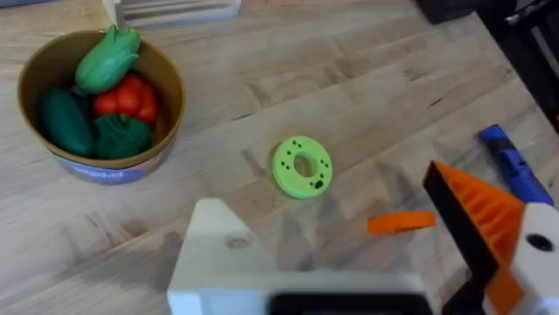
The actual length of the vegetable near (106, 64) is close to 8.5 cm.
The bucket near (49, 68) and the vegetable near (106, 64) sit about 5.0 cm from each other.
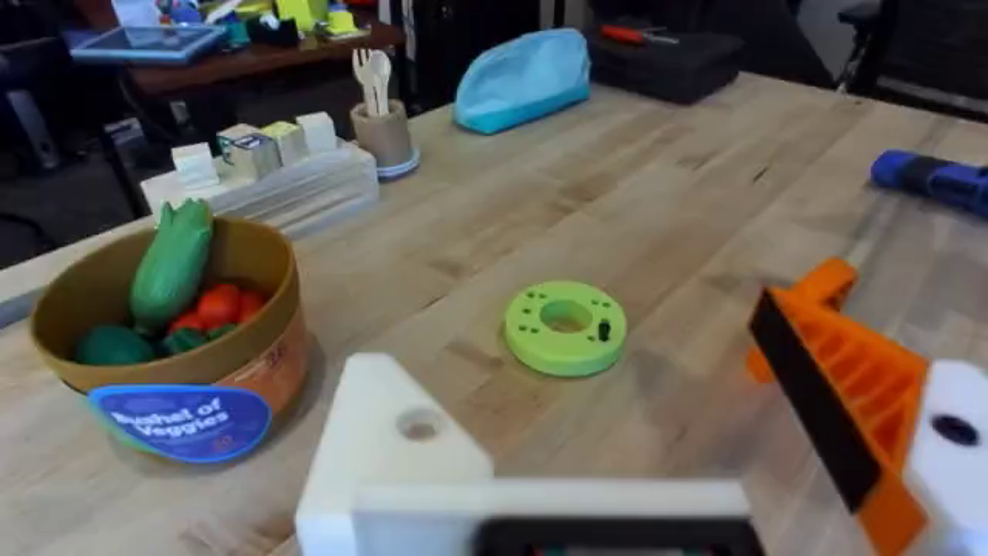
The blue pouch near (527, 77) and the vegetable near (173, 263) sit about 52.3 cm from each other.
